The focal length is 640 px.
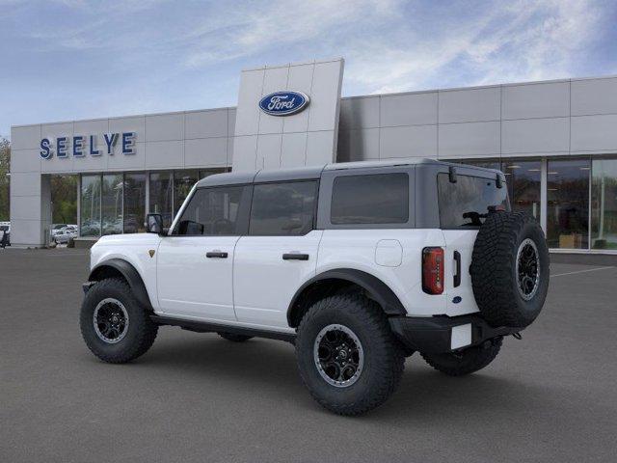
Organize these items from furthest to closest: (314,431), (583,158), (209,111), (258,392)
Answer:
(209,111)
(583,158)
(258,392)
(314,431)

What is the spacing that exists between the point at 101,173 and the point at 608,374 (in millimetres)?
29019

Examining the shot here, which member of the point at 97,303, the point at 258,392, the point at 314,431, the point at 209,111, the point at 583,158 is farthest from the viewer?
the point at 209,111

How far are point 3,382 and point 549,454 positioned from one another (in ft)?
15.0

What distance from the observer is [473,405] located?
5.22m

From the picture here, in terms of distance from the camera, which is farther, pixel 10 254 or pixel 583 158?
pixel 10 254

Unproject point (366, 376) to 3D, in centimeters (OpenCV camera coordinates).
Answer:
(43, 106, 472)

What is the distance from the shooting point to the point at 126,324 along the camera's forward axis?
6.60m

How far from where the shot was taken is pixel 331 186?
534cm

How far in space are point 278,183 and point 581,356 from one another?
3.95m

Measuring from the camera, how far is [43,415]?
4824mm

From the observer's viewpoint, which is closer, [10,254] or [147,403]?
[147,403]

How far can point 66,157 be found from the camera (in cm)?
3145

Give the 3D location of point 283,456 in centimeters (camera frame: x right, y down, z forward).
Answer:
(-15, 141, 402)

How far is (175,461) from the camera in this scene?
3939 millimetres

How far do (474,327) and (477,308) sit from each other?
0.57 feet

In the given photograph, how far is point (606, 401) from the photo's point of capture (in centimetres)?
529

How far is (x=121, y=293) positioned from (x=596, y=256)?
66.0 ft

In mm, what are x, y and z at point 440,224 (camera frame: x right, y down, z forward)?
(975, -54, 4770)

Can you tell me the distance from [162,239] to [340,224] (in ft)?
6.97

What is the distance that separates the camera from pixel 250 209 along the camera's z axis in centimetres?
583

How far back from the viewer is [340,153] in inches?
979
